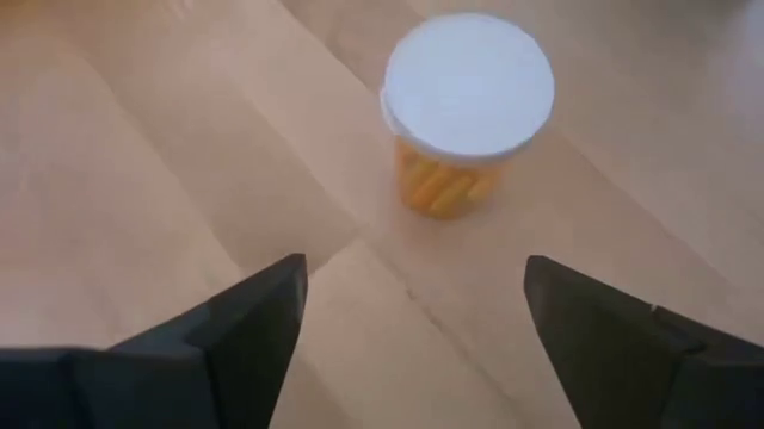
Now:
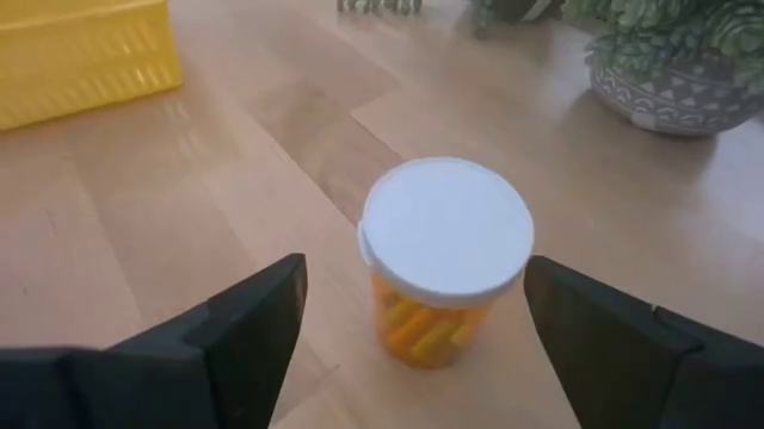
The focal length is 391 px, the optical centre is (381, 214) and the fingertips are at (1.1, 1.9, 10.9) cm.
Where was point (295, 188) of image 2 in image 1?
[308, 55]
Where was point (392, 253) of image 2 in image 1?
[414, 117]
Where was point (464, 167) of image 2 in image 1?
[491, 26]
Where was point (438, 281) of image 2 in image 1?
[456, 143]
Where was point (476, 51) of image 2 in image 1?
out of view
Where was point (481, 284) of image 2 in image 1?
[498, 144]
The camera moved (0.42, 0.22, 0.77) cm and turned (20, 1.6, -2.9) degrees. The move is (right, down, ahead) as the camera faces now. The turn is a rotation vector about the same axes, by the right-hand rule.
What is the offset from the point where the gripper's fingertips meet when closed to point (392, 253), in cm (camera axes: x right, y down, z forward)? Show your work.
Same point in image 1: (414, 117)
Lens distortion: small, but the parallax is too slight for a reliable depth
Depth by eye ≈ 9.5 cm
Right of the camera = (x − centre x) × depth / focal length = (392 − 381) × 9.5 / 391 = 0.3 cm
Down from the camera = (y − centre y) × depth / focal length = (253 − 214) × 9.5 / 391 = 0.9 cm
From the fingertips = (right, down, depth) − fingertips = (0.3, 0.9, 9.5) − (1.1, 1.9, 10.9) = (-0.8, -1.0, -1.4) cm
Between the fingers? maybe
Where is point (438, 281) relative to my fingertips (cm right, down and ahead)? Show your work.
Same point in image 1: (456, 143)
Lens distortion: small
Without the rotation = (456, 143) rotated by (-20, -1.6, 2.9) degrees = (445, 284)
Disparity in x = 445 − 438 = 7 px, too small to triangulate
Depth by eye ≈ 9.1 cm
Right of the camera = (x − centre x) × depth / focal length = (438 − 381) × 9.1 / 391 = 1.3 cm
Down from the camera = (y − centre y) × depth / focal length = (281 − 214) × 9.1 / 391 = 1.6 cm
From the fingertips = (right, down, depth) − fingertips = (1.3, 1.6, 9.1) − (1.1, 1.9, 10.9) = (0.2, -0.3, -1.8) cm
Between the fingers? yes
